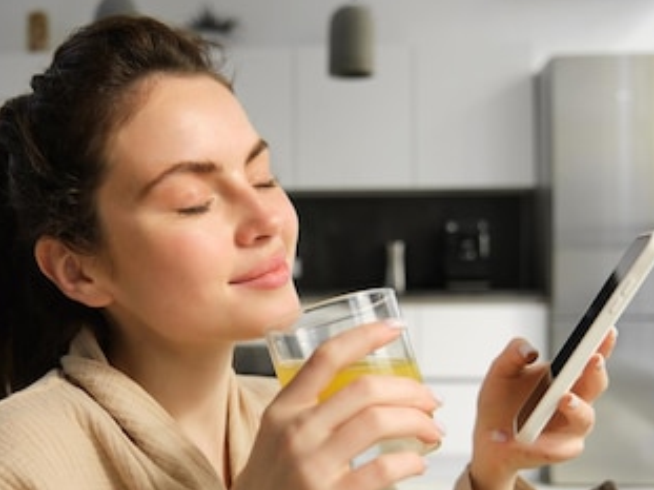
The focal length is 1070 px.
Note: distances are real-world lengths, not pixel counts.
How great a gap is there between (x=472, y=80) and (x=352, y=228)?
42.8 inches

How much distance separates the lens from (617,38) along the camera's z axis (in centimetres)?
590

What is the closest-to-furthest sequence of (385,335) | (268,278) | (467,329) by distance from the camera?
1. (385,335)
2. (268,278)
3. (467,329)

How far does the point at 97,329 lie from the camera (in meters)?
1.03

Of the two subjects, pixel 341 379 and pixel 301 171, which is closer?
pixel 341 379

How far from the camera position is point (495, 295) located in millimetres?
5360

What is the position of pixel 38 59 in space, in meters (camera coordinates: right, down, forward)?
(-1.50, -0.97, 5.52)

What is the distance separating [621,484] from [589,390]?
446 centimetres

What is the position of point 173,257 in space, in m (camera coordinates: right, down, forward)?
(-0.12, 0.01, 0.86)

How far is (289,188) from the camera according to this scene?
5653mm

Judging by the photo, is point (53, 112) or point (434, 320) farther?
point (434, 320)

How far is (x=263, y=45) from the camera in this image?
5906 millimetres

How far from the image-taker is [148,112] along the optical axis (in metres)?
0.91

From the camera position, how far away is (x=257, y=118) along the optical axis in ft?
18.1

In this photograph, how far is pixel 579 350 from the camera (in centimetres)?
76

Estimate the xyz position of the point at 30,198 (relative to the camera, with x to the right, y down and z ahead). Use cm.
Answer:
(-27, -4, 96)

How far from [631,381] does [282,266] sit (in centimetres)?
450

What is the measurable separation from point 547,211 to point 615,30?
1.26 metres

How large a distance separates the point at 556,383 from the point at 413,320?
14.8 ft

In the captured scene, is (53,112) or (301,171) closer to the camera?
(53,112)

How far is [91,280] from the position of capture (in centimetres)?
96

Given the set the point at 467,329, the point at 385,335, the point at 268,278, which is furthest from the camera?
the point at 467,329

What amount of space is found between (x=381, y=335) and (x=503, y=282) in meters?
5.41
